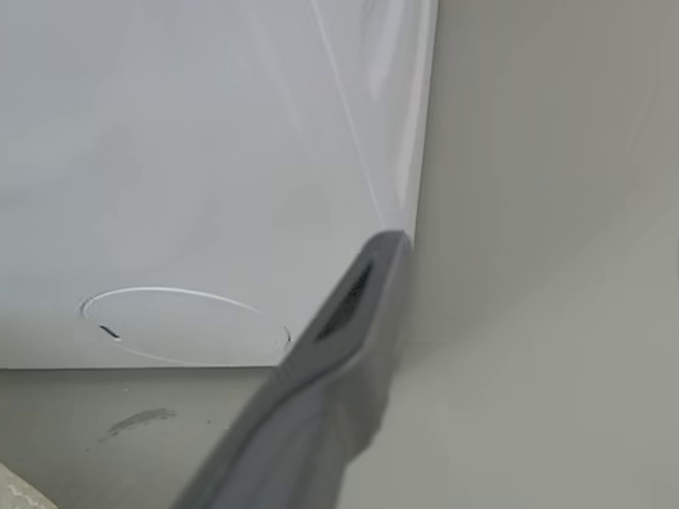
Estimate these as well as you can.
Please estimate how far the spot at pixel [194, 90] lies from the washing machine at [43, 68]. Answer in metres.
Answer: 0.050 metres
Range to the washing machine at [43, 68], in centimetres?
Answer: 26.8 centimetres
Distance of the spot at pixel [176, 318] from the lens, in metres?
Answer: 0.433 metres
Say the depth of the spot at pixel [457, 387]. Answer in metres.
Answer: 0.473 metres
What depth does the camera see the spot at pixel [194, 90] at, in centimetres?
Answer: 26.6 centimetres
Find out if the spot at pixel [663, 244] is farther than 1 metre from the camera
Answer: No
